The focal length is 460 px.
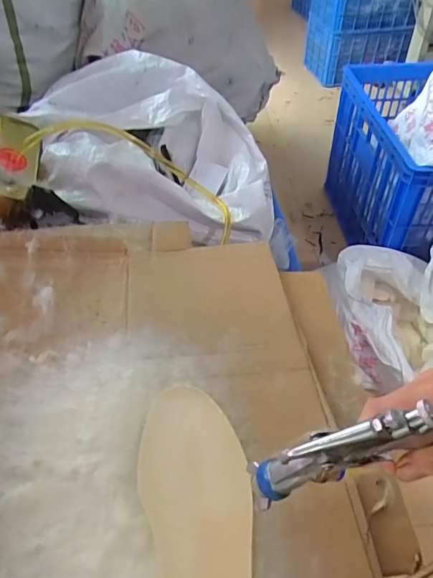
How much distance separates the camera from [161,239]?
0.68 metres

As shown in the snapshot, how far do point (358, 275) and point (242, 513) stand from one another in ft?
2.98

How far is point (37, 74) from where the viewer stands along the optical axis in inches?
40.29

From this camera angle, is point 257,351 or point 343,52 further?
point 343,52

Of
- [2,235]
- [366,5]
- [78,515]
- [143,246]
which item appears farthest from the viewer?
[366,5]

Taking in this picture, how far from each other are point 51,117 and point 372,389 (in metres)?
0.89

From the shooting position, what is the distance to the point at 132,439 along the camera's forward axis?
16.76 inches

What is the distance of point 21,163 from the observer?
0.70 m

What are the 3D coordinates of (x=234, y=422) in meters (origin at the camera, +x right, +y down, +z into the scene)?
(0.017, 0.128, 0.444)

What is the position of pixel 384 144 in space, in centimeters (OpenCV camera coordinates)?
(48.2, -41.4, 132.5)

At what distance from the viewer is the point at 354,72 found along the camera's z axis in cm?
156.4

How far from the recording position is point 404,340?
131.5 centimetres

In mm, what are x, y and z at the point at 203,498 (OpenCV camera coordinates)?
(-10, 175, 385)

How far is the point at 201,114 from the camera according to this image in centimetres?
85.6

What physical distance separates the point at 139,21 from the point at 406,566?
3.530 feet

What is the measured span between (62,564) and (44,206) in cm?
51.6

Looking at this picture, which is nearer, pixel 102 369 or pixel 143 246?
pixel 102 369

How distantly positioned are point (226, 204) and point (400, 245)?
0.82 meters

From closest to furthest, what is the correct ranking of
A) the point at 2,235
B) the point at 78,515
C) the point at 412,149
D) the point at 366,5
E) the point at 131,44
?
the point at 78,515 < the point at 2,235 < the point at 131,44 < the point at 412,149 < the point at 366,5

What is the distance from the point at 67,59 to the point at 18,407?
2.918ft

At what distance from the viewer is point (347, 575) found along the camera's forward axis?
36.2 cm

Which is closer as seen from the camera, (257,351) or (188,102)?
(257,351)

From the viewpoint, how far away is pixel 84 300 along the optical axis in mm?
557
